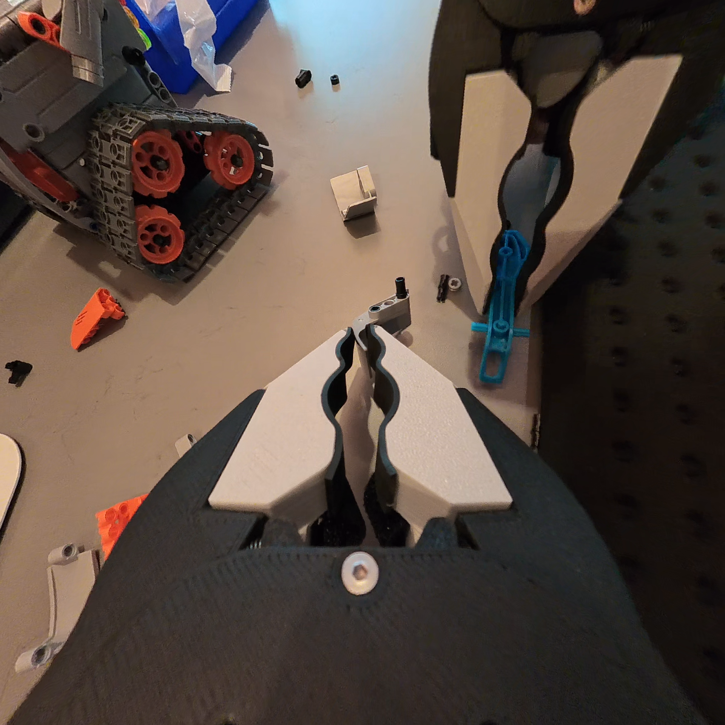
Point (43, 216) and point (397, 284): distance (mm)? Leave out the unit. 327
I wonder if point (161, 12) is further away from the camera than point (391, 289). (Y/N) Y.
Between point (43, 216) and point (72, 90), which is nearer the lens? point (72, 90)
